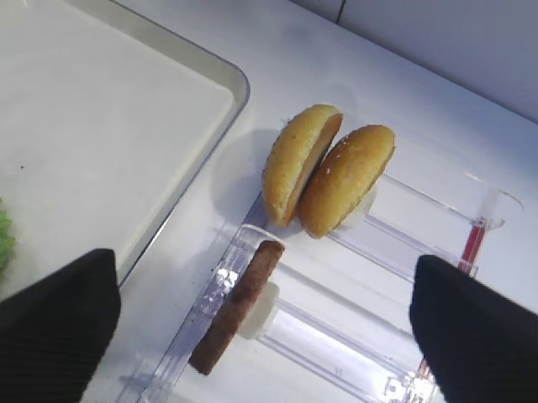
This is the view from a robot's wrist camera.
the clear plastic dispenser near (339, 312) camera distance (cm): 31.6
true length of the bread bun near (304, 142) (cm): 7.9
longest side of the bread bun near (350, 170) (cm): 8.4
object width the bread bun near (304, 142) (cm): 3.0
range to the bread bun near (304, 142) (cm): 25.1
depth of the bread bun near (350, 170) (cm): 25.2
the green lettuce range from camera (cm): 29.0
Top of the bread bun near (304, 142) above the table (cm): 10.0
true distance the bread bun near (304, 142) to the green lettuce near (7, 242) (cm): 21.9
